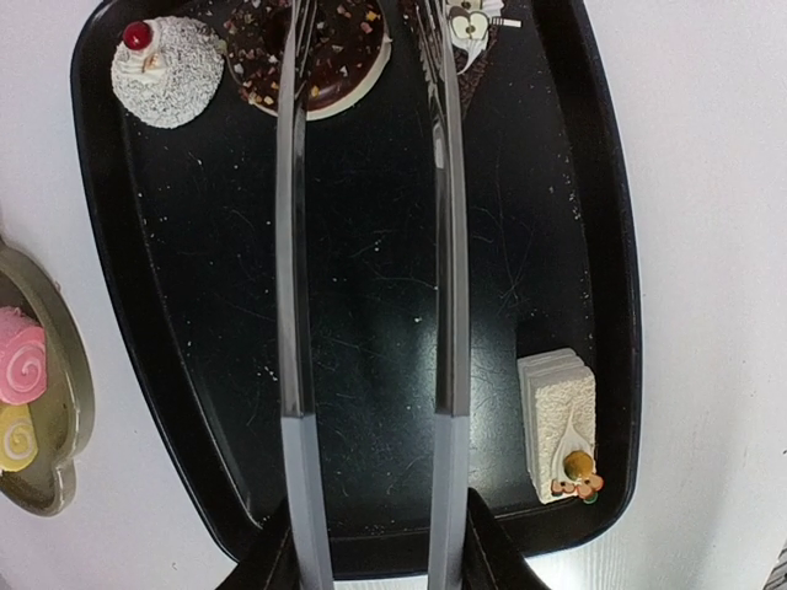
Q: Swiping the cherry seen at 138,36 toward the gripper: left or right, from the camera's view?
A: right
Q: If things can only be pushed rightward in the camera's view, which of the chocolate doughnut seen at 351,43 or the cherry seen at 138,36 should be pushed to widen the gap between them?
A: the chocolate doughnut
